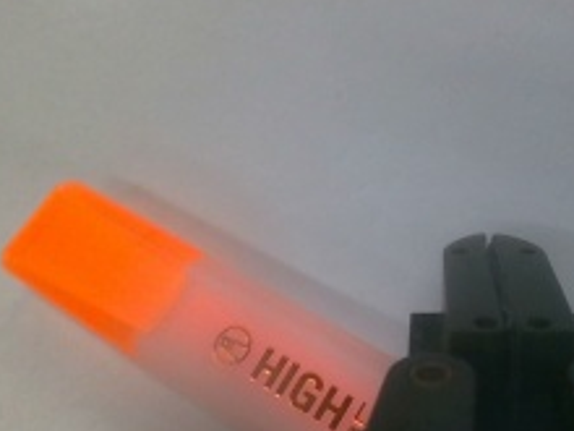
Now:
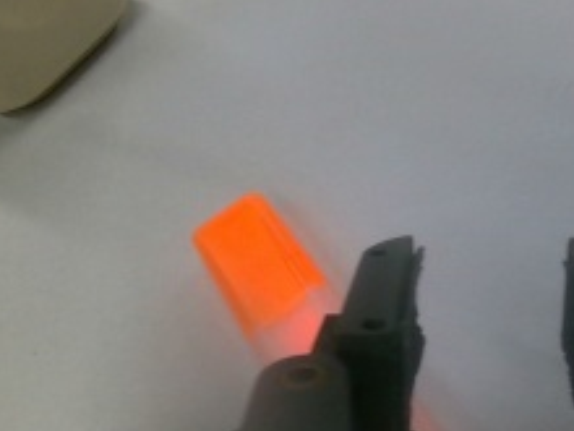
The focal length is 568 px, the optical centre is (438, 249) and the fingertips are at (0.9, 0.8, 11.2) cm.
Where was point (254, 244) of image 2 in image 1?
[94, 237]
